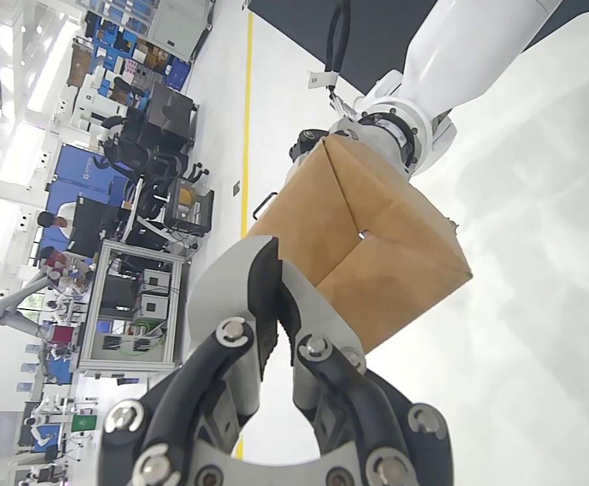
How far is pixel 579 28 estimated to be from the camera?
42.9 cm

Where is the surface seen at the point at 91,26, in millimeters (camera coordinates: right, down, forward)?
(-4283, -4591, 6270)

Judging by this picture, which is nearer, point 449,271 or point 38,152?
point 449,271

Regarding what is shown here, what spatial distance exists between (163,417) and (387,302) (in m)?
0.113

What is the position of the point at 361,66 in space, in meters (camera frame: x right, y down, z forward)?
(0.231, -0.609, 1.112)

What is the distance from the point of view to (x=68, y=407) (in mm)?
5919

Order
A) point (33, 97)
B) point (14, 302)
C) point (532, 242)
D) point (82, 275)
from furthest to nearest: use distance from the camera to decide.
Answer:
point (33, 97)
point (82, 275)
point (14, 302)
point (532, 242)

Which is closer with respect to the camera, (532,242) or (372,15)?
(532,242)

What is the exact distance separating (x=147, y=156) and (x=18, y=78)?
632.8 centimetres

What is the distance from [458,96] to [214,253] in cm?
278.5

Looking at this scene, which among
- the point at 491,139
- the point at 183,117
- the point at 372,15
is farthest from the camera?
the point at 183,117

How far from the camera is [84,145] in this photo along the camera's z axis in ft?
23.091

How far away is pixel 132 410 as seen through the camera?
6.9 cm

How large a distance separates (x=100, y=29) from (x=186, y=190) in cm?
598.1

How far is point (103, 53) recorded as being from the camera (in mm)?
6674

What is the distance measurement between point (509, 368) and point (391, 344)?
0.186 m

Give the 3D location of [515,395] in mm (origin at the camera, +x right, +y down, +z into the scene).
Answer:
(288, 197, 390)

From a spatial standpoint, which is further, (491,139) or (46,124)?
(46,124)

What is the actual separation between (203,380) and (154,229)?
10.826ft

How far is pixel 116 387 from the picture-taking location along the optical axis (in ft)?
14.993

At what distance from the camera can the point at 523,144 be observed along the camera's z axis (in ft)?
1.517

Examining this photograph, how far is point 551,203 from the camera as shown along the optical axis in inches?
16.44

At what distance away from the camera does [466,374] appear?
444mm
